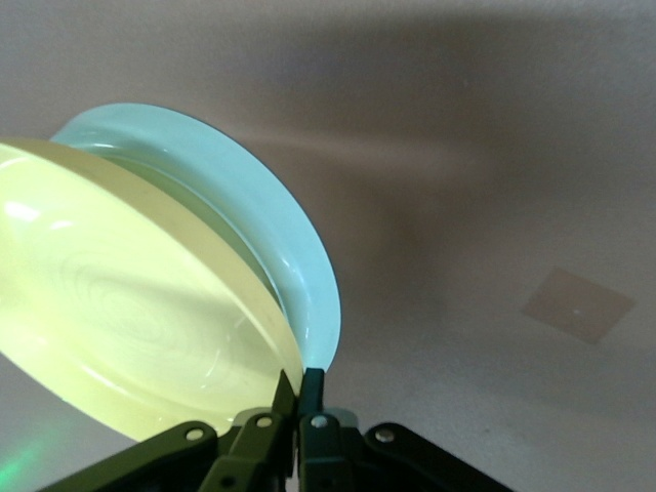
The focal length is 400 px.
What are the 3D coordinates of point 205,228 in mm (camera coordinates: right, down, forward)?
(-38, -6, 120)

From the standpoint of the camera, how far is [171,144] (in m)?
0.150

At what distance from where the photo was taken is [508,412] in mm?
175

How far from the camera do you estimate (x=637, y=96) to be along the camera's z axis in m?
0.109

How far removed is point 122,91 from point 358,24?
0.340 feet

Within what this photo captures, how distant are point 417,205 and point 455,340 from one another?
6.2 centimetres

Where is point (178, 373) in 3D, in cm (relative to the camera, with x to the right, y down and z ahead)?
(-7.6, 6.3, 19.7)

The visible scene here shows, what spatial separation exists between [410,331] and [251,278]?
0.079m

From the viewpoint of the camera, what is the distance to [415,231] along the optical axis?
14.9 centimetres

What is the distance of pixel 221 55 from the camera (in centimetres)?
14.2

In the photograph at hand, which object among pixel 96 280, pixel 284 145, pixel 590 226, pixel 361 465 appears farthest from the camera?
pixel 96 280

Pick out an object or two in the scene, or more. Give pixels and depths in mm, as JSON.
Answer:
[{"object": "green plate", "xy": [257, 220], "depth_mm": 148}]

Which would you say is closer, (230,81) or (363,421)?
(230,81)

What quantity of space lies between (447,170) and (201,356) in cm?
13.5

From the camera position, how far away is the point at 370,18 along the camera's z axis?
0.121 meters

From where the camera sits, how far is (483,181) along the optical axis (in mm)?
133

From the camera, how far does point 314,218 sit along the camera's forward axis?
16.1 centimetres

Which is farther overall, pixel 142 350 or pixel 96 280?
pixel 142 350
